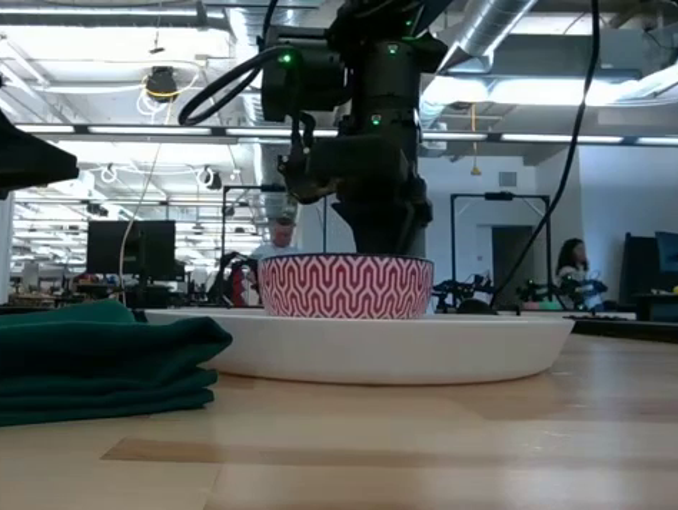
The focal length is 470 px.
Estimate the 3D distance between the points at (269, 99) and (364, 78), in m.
0.078
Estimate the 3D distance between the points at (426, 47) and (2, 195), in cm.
44.2
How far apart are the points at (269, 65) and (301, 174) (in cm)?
8.9
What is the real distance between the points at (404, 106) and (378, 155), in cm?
9.7
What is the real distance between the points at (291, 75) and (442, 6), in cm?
15.3
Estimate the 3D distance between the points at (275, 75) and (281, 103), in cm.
2.6
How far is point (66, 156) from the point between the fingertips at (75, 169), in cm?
2.5
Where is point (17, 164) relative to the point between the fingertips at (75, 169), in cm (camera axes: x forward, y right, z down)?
-4.7, -3.0, 0.4
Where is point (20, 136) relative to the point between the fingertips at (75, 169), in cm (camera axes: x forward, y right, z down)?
-4.5, -2.8, -2.0
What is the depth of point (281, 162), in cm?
37.6
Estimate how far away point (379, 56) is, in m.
0.368
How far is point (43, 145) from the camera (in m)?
0.420
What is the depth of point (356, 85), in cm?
38.0
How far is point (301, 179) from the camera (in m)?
0.387
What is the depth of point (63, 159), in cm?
42.9
